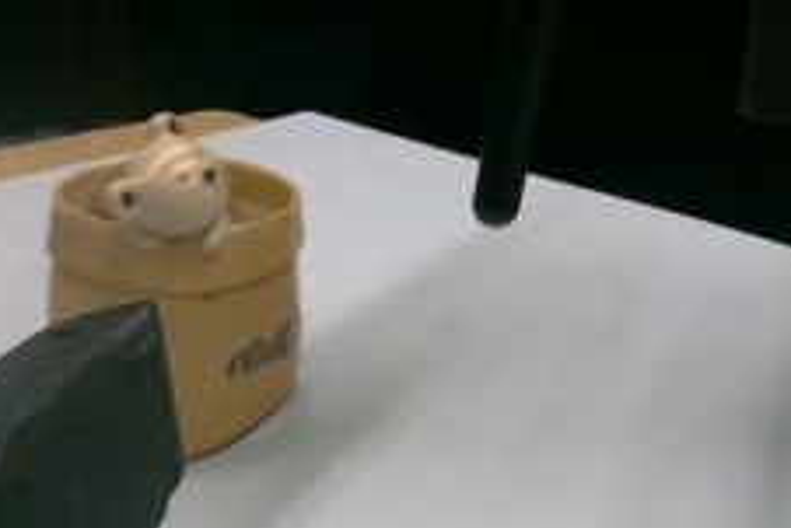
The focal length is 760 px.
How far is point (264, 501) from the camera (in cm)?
24.1
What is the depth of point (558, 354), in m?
0.36
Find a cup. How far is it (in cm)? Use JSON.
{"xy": [176, 291], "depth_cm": 22.0}
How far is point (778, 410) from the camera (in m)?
0.35
